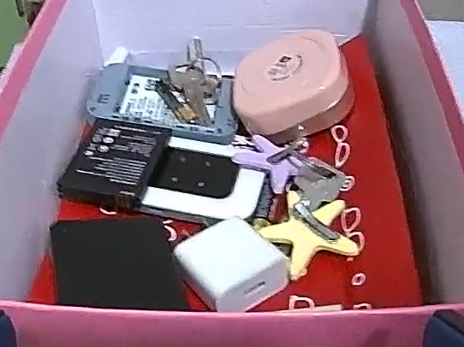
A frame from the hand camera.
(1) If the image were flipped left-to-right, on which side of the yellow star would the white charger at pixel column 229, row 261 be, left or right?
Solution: right
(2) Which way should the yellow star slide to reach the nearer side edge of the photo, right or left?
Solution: right
